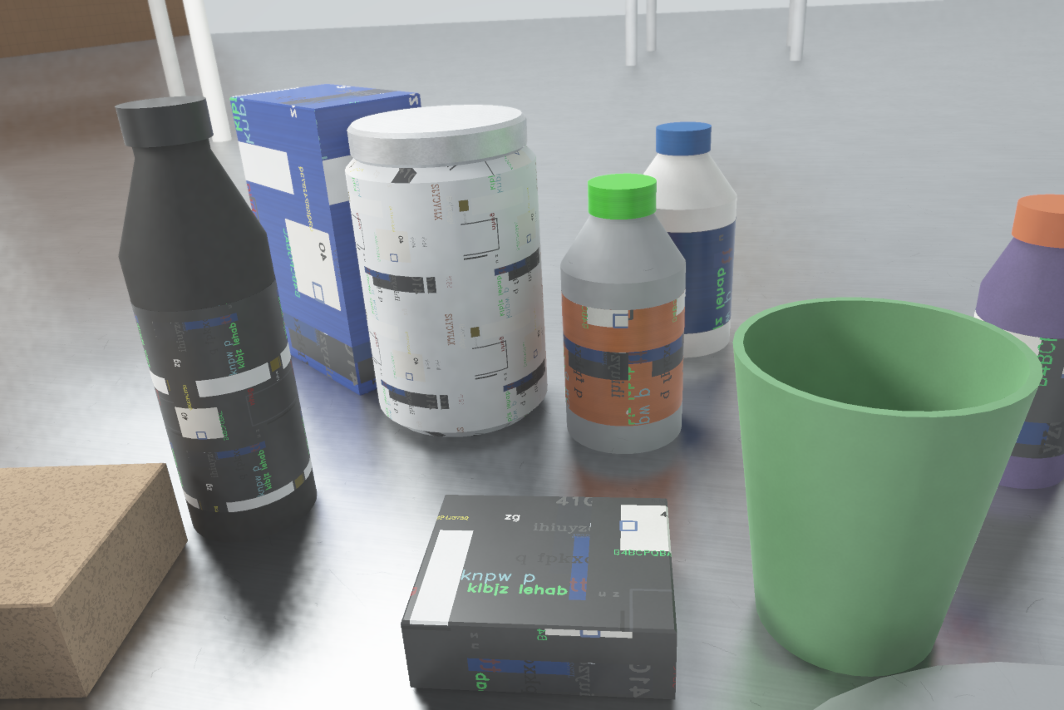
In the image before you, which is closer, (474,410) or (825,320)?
(825,320)

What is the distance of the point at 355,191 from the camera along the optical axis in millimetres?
368

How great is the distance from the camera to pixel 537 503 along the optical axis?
0.302 meters

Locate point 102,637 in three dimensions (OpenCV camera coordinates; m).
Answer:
(-0.144, 0.095, 0.275)

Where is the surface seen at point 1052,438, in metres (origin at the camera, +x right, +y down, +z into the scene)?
(0.211, 0.034, 0.331)

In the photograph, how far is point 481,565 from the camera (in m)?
0.272

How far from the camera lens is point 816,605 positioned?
249mm

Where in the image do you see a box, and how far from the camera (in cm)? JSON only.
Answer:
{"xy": [545, 598], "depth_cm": 25.6}

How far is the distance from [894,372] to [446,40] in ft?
10.534

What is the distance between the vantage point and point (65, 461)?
40.4 centimetres

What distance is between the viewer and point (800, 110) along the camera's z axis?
1.245 metres

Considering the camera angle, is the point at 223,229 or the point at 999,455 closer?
the point at 999,455

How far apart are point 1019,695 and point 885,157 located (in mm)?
802

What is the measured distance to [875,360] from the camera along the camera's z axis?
28.0 centimetres

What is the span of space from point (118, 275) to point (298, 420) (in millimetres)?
422

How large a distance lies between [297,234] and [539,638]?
280mm

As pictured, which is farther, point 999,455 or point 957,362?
point 957,362

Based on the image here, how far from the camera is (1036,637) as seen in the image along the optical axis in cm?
26.8
